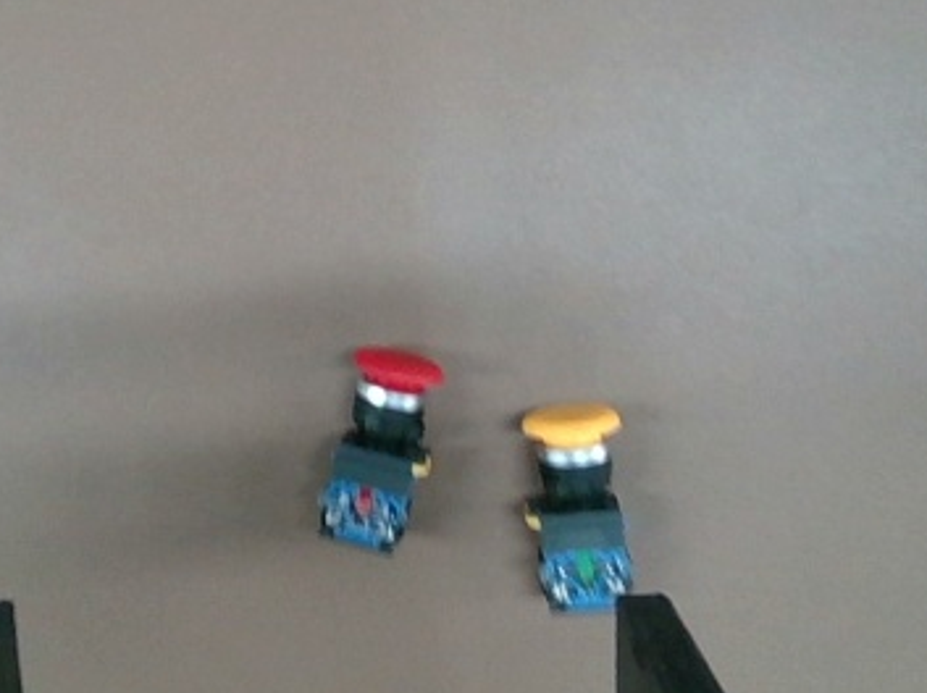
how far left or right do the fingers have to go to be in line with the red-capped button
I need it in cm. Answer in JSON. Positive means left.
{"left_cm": -1.8}
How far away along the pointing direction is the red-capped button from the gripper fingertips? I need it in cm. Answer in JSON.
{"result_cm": 24.3}
